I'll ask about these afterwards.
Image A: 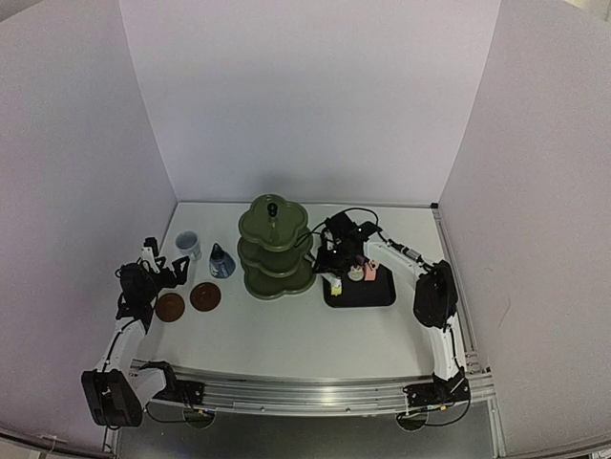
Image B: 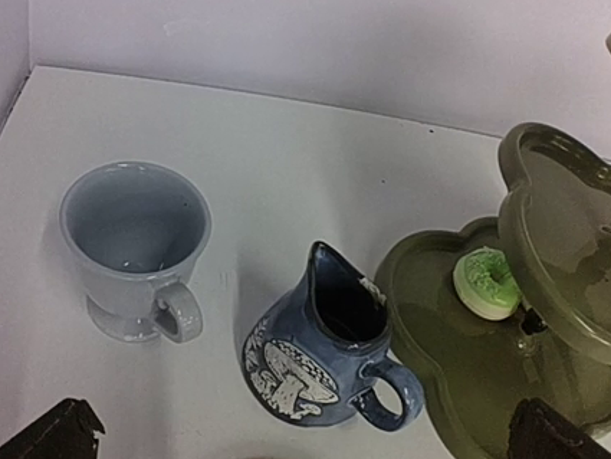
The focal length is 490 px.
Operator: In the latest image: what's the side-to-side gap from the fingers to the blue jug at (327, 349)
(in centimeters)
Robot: Right 1.2 centimetres
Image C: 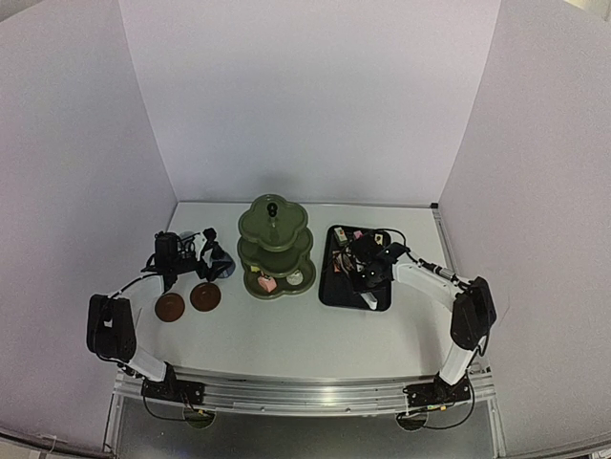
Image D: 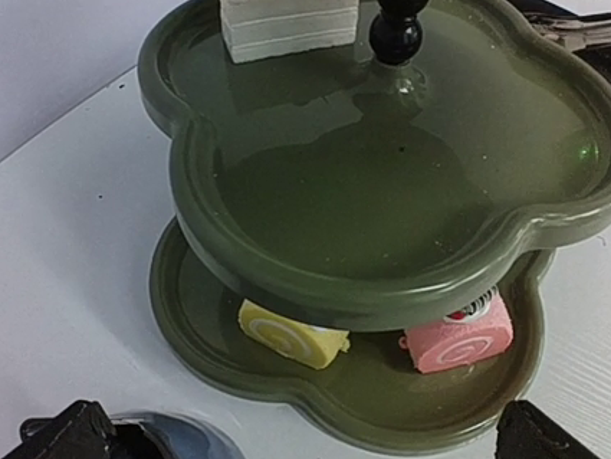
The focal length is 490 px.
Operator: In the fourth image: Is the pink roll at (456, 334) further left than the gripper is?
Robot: No
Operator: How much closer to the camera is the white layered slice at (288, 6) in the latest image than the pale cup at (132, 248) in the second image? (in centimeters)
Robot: 7.9 centimetres
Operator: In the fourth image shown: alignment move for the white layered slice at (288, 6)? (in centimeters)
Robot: Left 0.9 centimetres, up 6.6 centimetres
